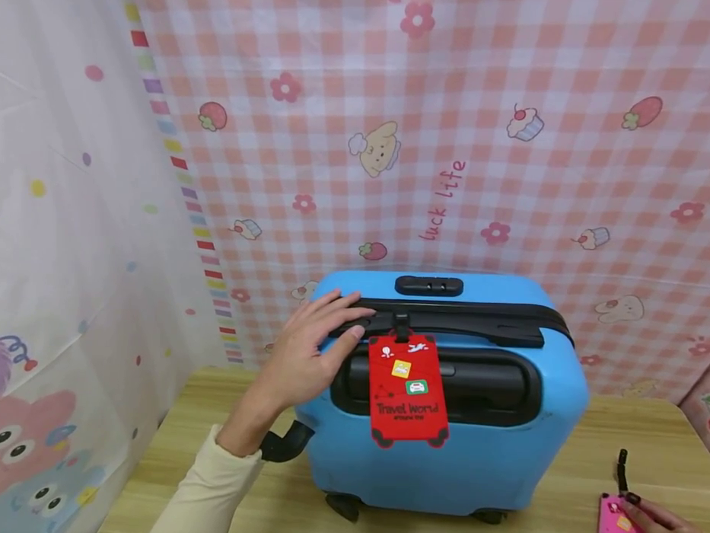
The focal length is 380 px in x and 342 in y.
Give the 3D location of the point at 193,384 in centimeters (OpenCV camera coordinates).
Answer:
(-35.5, 28.8, 83.0)

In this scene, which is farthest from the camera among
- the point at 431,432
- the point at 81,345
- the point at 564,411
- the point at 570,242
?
the point at 570,242

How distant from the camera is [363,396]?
0.382m

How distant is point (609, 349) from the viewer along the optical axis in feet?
2.236

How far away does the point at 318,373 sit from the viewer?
35.3 centimetres

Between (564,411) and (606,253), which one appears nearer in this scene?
(564,411)

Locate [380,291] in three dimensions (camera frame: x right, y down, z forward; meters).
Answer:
(0.031, 0.034, 0.467)

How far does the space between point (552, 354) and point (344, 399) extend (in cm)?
21.3

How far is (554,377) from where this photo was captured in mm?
362

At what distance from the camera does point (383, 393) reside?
13.71 inches

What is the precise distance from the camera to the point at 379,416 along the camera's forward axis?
0.335 meters

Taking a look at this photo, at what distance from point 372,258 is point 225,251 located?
0.803 feet

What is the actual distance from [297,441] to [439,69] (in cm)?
47.1

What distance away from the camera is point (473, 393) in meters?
0.361

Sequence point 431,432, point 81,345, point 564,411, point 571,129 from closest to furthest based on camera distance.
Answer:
point 431,432, point 564,411, point 571,129, point 81,345

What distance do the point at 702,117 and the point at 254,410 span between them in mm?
581

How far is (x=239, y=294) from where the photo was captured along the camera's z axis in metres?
0.694

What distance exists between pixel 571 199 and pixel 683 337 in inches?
14.21

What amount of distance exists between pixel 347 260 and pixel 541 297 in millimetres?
291

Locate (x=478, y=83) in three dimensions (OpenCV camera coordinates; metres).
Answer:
(0.142, -0.235, 0.441)

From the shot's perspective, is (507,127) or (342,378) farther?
(507,127)

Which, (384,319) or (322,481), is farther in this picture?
(322,481)

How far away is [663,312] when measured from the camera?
0.600 m
